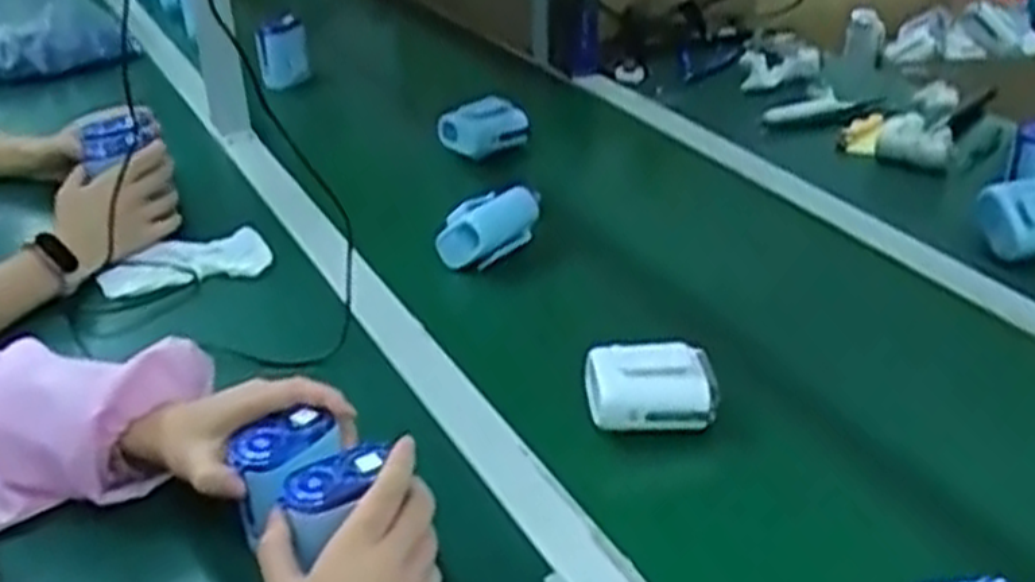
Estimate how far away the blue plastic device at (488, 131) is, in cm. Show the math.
Edges: (441, 144), (525, 112)
True span ≈ 9.4 cm
Apparent span = sqrt((525 - 441)^2 + (144 - 112)^2) = 90 px
Focal length ≈ 1080 px
Distance from the camera = focal length * true span / apparent span = 1080 * 9.4 / 90 = 112.8 cm
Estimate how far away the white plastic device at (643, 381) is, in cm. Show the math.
Edges: (585, 388), (718, 388)
True span ≈ 9.2 cm
Apparent span = 718 - 585 = 133 px
Distance from the camera = focal length * true span / apparent span = 1080 * 9.2 / 133 = 74.7 cm
